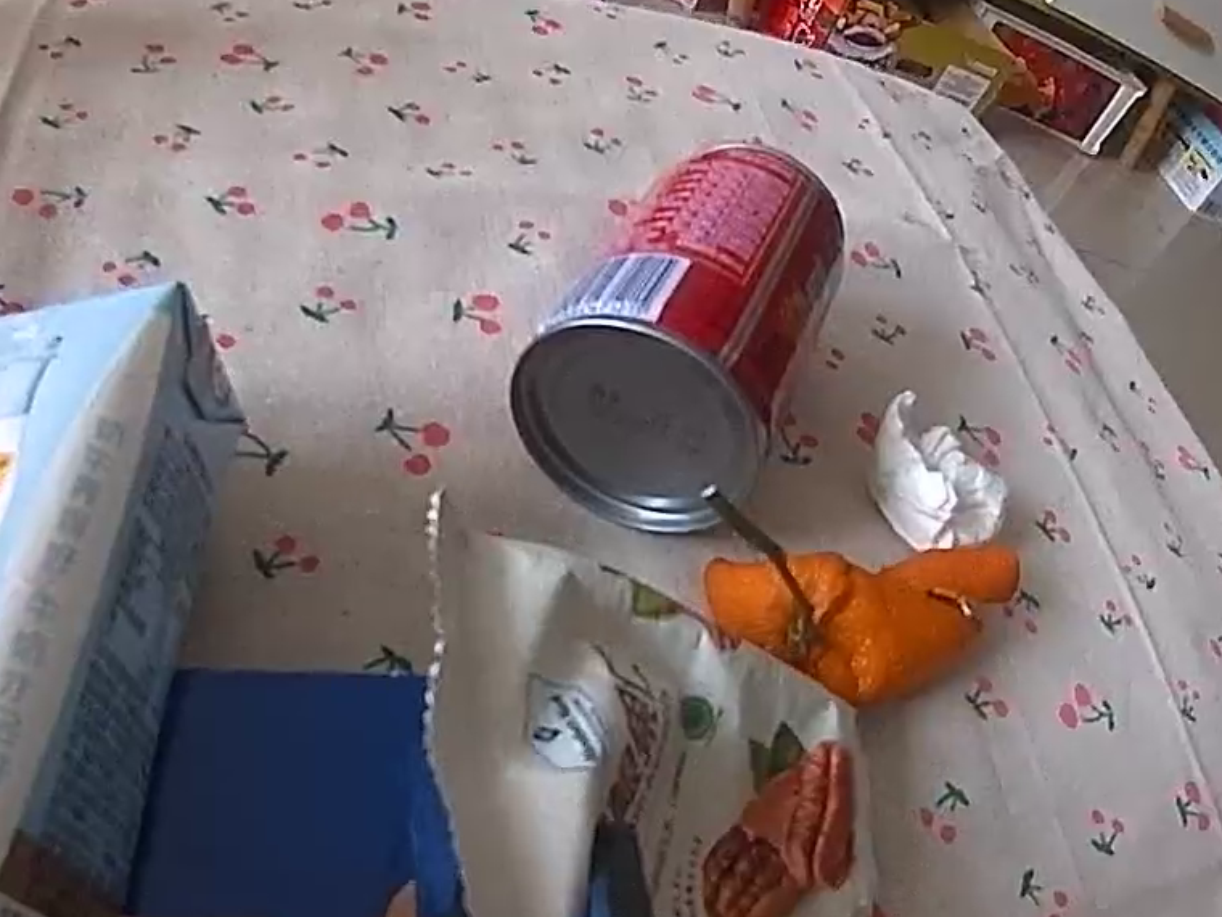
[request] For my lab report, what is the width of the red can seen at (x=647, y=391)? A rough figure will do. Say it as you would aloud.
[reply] Two inches.
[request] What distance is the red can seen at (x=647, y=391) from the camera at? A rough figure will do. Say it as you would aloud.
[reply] Seven inches.
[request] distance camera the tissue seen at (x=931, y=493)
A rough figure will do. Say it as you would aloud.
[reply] Eight inches.
